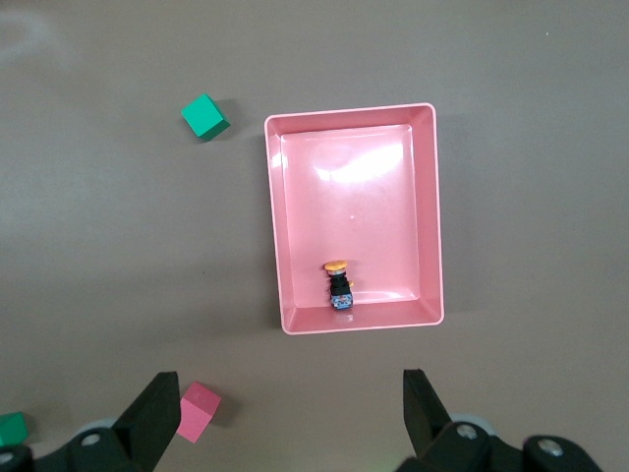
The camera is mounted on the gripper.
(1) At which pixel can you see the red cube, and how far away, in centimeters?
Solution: column 196, row 410, 63.2 centimeters
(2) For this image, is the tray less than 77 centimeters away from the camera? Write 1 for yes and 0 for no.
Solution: 1
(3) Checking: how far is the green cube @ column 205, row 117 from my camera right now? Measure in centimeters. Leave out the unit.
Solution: 58.5
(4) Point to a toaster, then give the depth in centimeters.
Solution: can't see any toaster
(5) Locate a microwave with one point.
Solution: not in view
